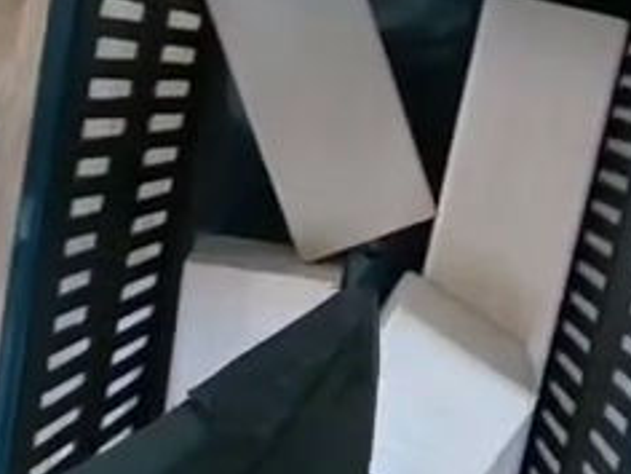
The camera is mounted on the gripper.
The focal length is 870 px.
depth at the tan blocks at (421, 199): 17.8 centimetres
farthest of the point at (73, 76) and the point at (426, 113): The point at (426, 113)
the tan blocks at (421, 199) / the point at (62, 151) distance: 6.8 centimetres
deeper object, the point at (62, 151) vs the point at (244, 405): The point at (62, 151)
measured depth of the point at (434, 384): 15.6 centimetres
